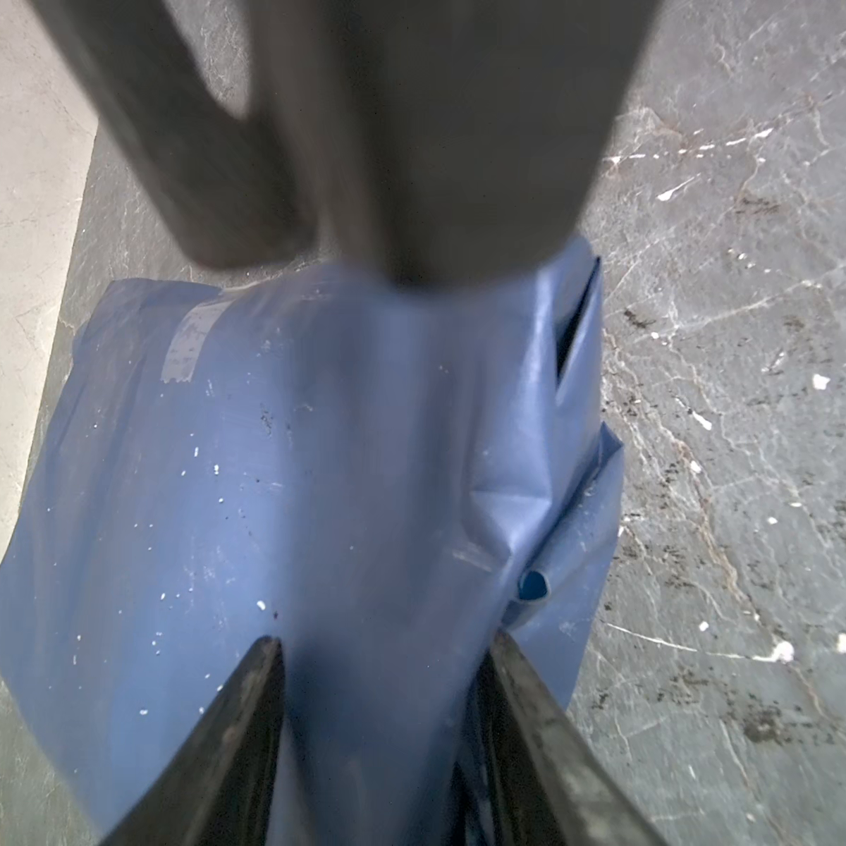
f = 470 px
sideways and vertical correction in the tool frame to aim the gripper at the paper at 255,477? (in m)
Go 0.029 m to the left and 0.025 m up.
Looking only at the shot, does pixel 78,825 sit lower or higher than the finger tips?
Pixel 78,825 is lower in the shot.
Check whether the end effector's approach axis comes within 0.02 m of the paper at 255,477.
Nope
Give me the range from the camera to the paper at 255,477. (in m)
0.110 m from the camera.
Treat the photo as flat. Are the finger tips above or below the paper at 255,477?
The finger tips appear below the paper at 255,477 in the photo.
